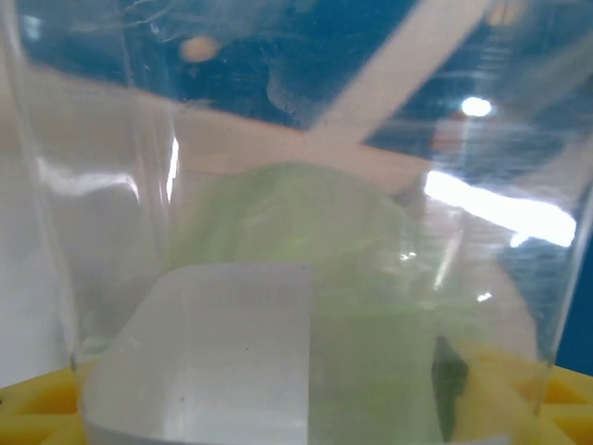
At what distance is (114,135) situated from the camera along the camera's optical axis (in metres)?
0.377

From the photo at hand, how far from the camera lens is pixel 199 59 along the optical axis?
427mm

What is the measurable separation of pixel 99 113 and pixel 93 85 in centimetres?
2.9

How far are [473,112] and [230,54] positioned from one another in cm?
32.5

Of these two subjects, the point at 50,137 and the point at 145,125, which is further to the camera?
the point at 145,125

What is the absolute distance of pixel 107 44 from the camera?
36.4cm

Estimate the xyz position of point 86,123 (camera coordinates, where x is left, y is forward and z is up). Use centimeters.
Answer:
(21.2, 36.4, 9.9)

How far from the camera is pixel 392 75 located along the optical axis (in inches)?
19.96

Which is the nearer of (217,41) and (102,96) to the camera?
(102,96)

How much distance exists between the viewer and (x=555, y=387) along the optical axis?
0.069 metres

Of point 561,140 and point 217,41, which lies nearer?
point 217,41

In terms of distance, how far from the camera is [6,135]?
18.18 inches

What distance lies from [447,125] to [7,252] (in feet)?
1.807

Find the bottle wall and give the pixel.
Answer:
(296, 185)

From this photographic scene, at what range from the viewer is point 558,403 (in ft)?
0.213

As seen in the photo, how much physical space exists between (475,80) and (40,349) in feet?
2.060

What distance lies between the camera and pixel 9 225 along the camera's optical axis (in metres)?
0.421

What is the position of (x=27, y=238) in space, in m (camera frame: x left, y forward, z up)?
(0.317, 0.424, -0.020)
